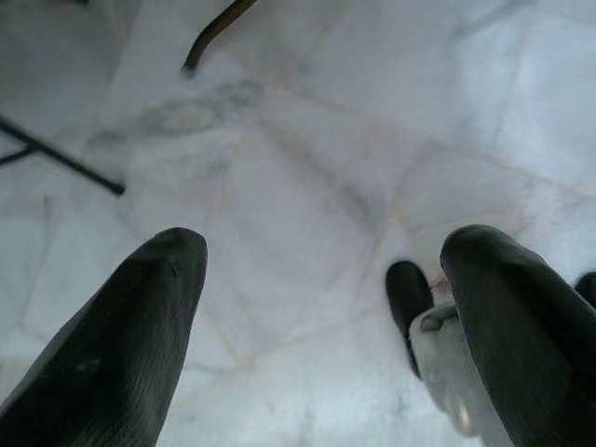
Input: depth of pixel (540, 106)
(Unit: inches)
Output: 23.6
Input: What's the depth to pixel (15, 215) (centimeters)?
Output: 83.0
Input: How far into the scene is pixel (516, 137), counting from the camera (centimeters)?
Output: 60.2
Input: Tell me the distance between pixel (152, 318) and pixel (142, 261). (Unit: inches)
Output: 0.6
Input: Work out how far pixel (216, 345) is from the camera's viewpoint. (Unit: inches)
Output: 26.1
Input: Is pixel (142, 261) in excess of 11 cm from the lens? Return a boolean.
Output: false
